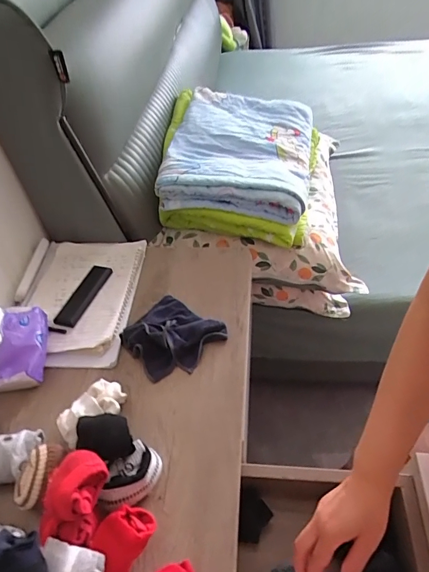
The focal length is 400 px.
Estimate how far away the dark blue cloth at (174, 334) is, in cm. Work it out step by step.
Edge pixels: (149, 380), (222, 322)
Real size ≈ 15.4 cm
Apparent size = sqrt((222 - 149)^2 + (380 - 322)^2) = 93 px
Distance from the camera = focal length * real size / apparent size = 400 * 15.4 / 93 = 66.2 cm
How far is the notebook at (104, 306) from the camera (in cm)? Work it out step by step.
Edge pixels: (145, 241), (48, 352)
Real size ≈ 27.6 cm
Apparent size = sqrt((145 - 48)^2 + (352 - 241)^2) = 147 px
Distance from the camera = focal length * real size / apparent size = 400 * 27.6 / 147 = 75.1 cm
